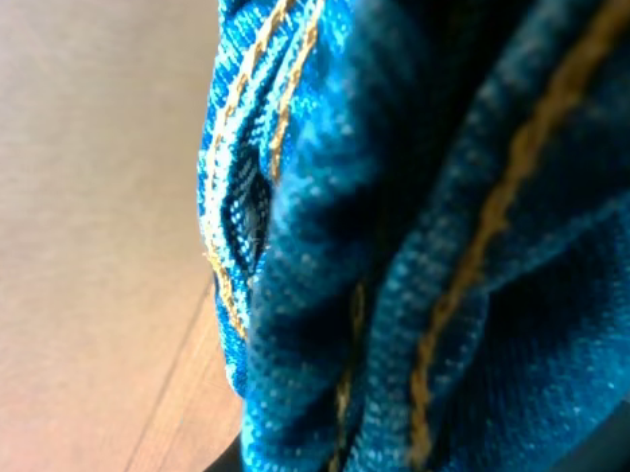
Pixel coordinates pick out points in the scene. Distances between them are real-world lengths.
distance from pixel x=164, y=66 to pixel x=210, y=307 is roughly 29.7 cm
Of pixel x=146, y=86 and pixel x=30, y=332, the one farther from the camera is pixel x=30, y=332.
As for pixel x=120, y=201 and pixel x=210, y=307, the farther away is pixel x=210, y=307.
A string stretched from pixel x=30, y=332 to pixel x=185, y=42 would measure 28.8 cm.
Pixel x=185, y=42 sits 35.5 cm from the camera.
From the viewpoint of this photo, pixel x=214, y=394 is 55.4 cm away.
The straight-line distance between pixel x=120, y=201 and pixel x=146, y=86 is 10.3 cm.
